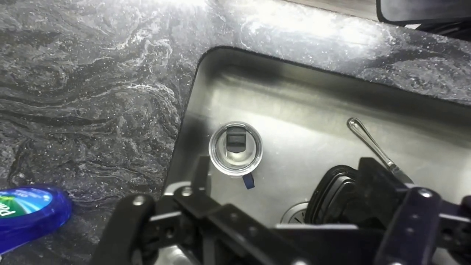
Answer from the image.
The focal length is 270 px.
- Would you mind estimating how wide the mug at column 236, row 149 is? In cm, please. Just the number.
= 8.8
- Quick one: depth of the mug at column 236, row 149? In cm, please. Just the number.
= 43.6
